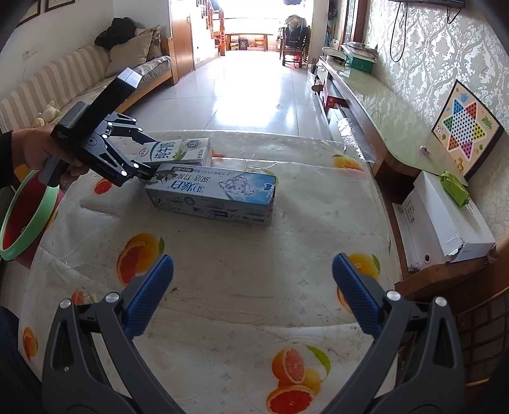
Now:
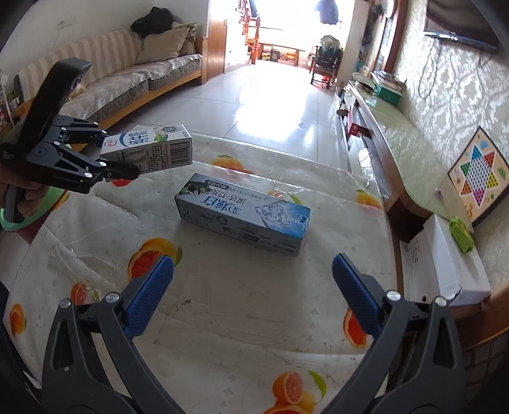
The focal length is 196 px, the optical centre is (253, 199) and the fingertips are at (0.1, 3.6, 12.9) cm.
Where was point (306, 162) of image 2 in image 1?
[278, 136]
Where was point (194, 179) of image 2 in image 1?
[161, 169]
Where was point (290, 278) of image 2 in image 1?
[273, 251]
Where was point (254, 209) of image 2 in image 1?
[218, 185]
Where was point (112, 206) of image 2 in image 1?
[96, 213]
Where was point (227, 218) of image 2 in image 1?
[193, 197]
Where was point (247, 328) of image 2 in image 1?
[235, 307]
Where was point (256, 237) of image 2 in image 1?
[225, 211]
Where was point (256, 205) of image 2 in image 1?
[220, 180]
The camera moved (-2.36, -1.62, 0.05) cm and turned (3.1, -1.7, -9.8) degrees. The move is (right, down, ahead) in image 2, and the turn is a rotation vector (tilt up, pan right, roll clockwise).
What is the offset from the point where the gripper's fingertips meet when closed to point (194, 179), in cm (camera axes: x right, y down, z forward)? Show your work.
Same point in image 1: (161, 169)
Lens distortion: too large to triangulate
Estimated depth ≈ 22.4 cm
Right of the camera ≈ -7.0 cm
Down from the camera ≈ -2.4 cm
From the fingertips = (right, down, depth) - fingertips = (-7.0, -2.4, 22.4) - (0.1, 3.6, 12.9) = (-7.1, -6.0, 9.5) cm
Between the fingers? no
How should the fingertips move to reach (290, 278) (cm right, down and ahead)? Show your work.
Same point in image 1: (273, 251)
Lens distortion: too large to triangulate
Estimated depth ≈ 19.4 cm
Right of the camera ≈ 4.0 cm
Down from the camera ≈ 8.4 cm
From the fingertips = (right, down, depth) - fingertips = (4.0, 8.4, 19.4) - (0.1, 3.6, 12.9) = (3.9, 4.8, 6.5) cm
Between the fingers? no
